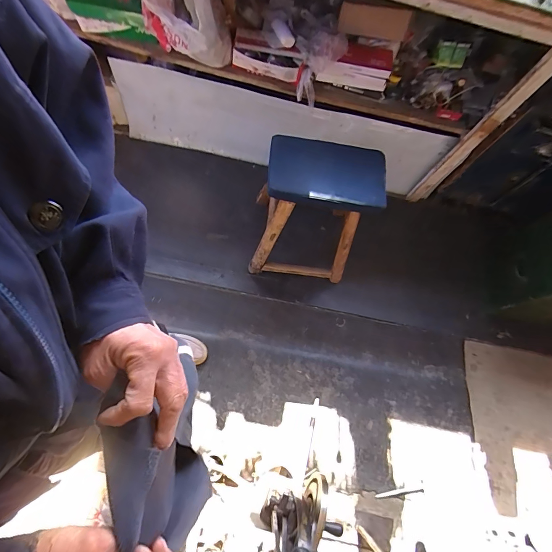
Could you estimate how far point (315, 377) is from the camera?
1.17 m

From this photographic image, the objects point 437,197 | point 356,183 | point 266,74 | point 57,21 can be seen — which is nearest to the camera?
point 57,21

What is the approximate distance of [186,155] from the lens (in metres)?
1.31

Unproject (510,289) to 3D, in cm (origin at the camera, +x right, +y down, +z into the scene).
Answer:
(81.6, 4.6, 114.8)

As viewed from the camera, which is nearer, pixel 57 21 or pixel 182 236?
pixel 57 21

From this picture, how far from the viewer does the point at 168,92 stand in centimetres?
116.7

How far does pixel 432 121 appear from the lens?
1142mm

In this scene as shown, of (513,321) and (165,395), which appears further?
(513,321)

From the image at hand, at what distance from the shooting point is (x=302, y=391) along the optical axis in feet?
3.78

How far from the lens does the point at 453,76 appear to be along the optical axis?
107.1 cm

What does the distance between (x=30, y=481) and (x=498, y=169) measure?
4.736ft

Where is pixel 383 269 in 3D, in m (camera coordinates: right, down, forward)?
(0.416, -0.025, 1.271)

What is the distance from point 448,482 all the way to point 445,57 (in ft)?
4.58

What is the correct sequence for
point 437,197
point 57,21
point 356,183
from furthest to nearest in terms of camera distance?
point 437,197 → point 356,183 → point 57,21

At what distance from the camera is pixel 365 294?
126.0 centimetres

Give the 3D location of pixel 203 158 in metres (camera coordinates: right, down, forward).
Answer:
(-0.295, -0.474, 1.331)

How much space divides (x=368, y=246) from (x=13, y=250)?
118.5 cm

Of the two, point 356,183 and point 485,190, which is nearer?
point 356,183

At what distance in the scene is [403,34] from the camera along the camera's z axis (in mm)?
1061

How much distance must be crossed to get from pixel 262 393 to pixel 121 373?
0.91 metres

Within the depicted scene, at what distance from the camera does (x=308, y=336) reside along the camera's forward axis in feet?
4.00

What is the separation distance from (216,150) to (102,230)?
1.14 m

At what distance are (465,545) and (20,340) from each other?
1.38 metres
